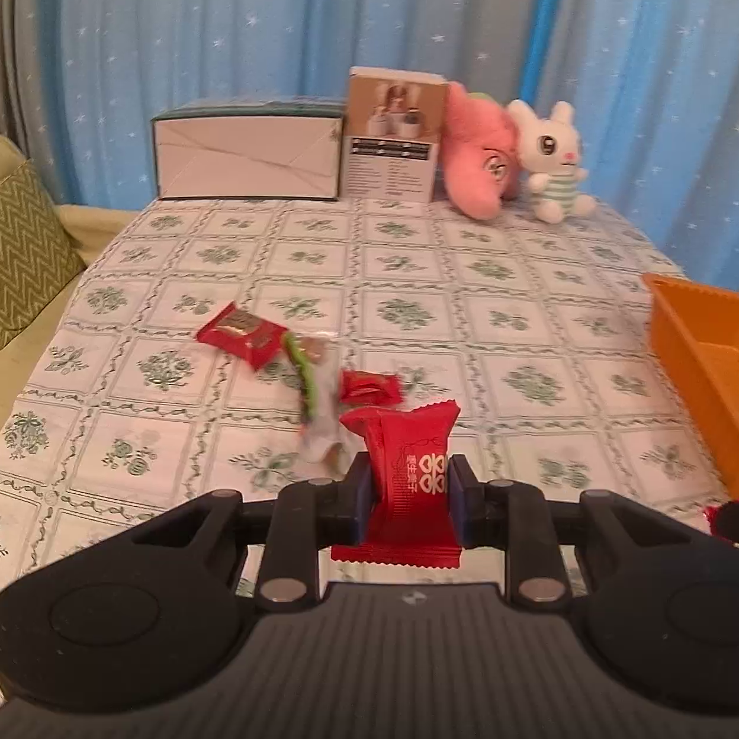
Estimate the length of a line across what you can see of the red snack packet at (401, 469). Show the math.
Physical size ≈ 5.4 cm
Edge pixels: (395, 565), (405, 410)
Apparent size = √((405 − 395)² + (565 − 410)²) = 155 px
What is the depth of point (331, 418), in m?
0.283
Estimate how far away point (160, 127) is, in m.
0.470
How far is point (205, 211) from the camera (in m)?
0.521
